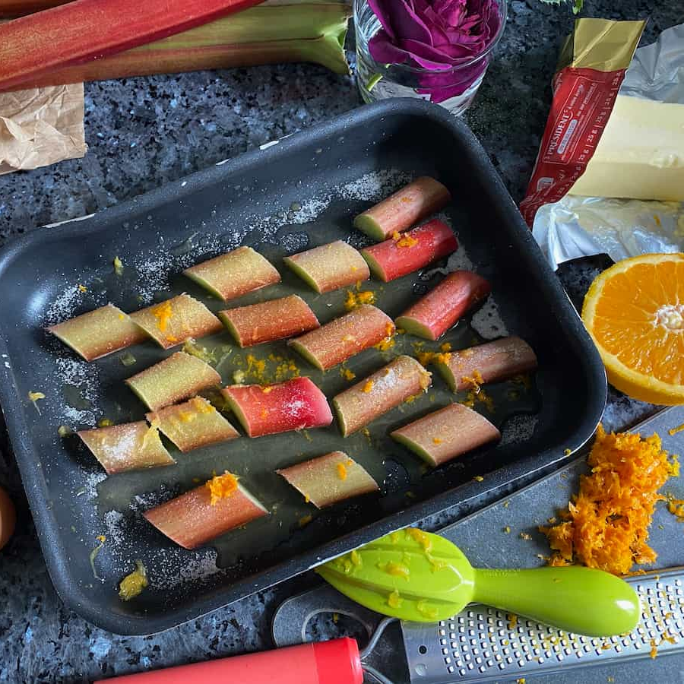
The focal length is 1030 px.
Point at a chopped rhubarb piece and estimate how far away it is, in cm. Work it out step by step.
Location: (206, 511)
Edge pixels: (155, 526), (255, 498)
Size in pixels = √((255 - 155)² + (526 - 498)²) = 104 px
Physical size ≈ 4.6 cm
Depth = focal length · physical size / size in pixels = 1030 · 4.6 / 104 = 45.6 cm
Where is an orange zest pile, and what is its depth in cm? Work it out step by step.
Location: (612, 505)
Edge pixels: (584, 564), (652, 436)
Size in pixels = √((652 - 584)² + (564 - 436)²) = 145 px
Physical size ≈ 6.6 cm
Depth = focal length · physical size / size in pixels = 1030 · 6.6 / 145 = 46.9 cm
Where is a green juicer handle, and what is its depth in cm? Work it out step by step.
Location: (563, 598)
Edge pixels: (476, 584), (638, 609)
Size in pixels = √((638 - 476)² + (609 - 584)²) = 164 px
Physical size ≈ 7.2 cm
Depth = focal length · physical size / size in pixels = 1030 · 7.2 / 164 = 45.2 cm
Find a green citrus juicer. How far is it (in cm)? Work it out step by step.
Location: (456, 584)
Edge pixels: (316, 568), (639, 609)
Size in pixels = √((639 - 316)² + (609 - 568)²) = 326 px
Physical size ≈ 14.3 cm
Depth = focal length · physical size / size in pixels = 1030 · 14.3 / 326 = 45.2 cm
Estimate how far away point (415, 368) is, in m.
0.48
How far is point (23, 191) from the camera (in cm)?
53.5
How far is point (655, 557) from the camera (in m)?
0.47
